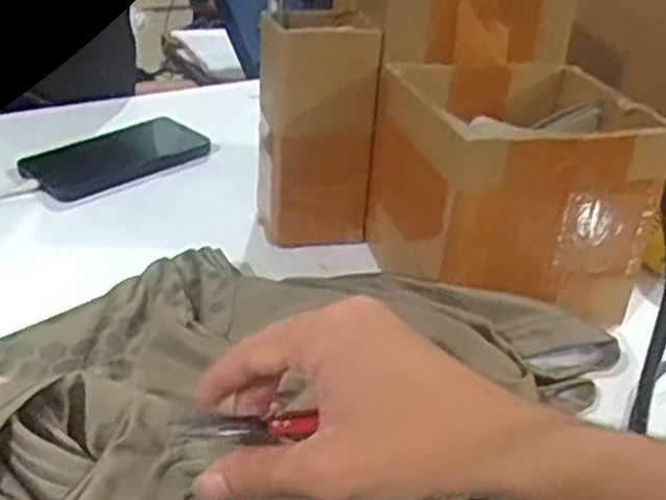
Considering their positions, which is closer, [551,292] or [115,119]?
[551,292]

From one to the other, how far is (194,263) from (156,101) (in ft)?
1.255

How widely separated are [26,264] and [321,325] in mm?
370

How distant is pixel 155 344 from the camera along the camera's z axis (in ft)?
1.515

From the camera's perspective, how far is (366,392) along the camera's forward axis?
324 millimetres

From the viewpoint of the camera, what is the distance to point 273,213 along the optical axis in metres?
0.632

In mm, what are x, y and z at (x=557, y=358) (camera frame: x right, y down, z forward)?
(145, 71, 518)

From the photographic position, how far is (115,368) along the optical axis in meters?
0.478

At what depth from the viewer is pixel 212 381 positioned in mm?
369

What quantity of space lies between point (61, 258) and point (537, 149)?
1.223 feet

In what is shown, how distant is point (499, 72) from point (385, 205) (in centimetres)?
13.7

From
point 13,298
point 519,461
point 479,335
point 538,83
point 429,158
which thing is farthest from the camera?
point 538,83

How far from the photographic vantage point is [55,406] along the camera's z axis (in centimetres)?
38.1

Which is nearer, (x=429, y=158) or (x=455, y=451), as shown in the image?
(x=455, y=451)

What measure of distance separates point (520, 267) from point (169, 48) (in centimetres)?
103.1

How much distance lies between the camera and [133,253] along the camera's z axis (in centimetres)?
63.8

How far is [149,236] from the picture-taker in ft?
2.144

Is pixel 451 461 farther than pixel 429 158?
No

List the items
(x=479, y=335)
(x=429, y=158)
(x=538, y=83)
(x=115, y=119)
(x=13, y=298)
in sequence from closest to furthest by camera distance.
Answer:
(x=479, y=335)
(x=429, y=158)
(x=13, y=298)
(x=538, y=83)
(x=115, y=119)

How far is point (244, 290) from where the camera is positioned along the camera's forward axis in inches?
20.01

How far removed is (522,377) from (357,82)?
0.268 metres

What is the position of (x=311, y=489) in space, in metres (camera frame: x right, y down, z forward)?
(-0.009, 0.098, 0.329)

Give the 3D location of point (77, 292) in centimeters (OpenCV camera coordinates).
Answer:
(-19.1, 3.2, 60.6)
